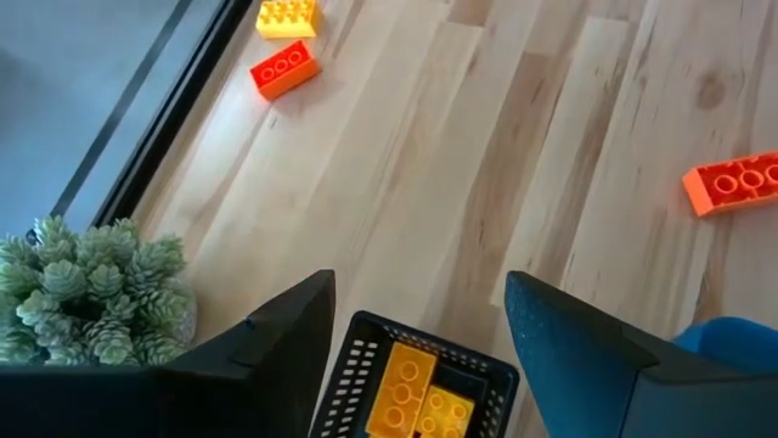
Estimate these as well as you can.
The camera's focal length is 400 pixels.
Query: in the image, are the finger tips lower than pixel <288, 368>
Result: no
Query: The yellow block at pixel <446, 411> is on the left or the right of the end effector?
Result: right
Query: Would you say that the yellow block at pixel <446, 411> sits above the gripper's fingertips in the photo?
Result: no
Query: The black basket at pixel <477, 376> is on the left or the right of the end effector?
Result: right
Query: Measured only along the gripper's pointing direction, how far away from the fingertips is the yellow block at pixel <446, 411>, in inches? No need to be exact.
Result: about 4 in
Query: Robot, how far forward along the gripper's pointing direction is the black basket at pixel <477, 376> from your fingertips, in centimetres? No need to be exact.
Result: about 13 cm
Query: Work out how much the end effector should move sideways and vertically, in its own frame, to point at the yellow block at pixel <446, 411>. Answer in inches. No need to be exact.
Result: right 1 in; down 6 in
